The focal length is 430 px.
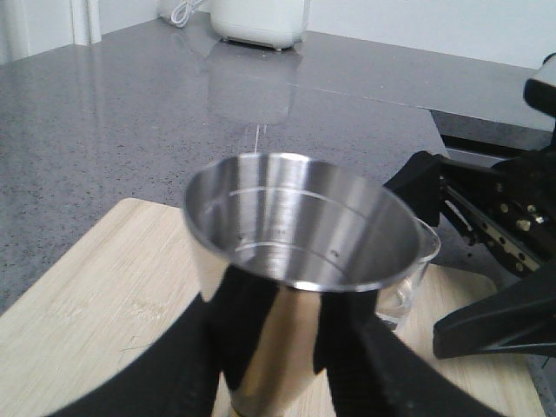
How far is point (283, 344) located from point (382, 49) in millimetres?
1146

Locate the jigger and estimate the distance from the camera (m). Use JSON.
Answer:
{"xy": [300, 252], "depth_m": 0.108}

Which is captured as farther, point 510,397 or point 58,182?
point 58,182

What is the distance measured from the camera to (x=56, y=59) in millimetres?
661

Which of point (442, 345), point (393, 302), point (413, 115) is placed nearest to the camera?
point (442, 345)

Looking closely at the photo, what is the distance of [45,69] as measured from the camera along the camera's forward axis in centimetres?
61.5

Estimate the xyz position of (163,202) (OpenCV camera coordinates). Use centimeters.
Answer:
(-9.7, 1.0, 36.3)

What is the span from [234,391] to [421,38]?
4.011ft

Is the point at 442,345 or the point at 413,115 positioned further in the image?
the point at 413,115

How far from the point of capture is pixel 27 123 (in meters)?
0.458

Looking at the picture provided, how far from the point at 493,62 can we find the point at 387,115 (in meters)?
0.701

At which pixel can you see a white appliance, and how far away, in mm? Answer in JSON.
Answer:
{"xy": [261, 17], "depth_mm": 871}

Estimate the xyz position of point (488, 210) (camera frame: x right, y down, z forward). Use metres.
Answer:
(0.132, 0.012, 0.271)

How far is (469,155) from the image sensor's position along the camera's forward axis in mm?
737

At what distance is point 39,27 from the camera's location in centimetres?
66.9

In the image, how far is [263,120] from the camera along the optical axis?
56.6 cm

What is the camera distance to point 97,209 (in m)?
0.342

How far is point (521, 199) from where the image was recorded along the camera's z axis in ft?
0.805

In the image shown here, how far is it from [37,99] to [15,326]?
38.6 cm
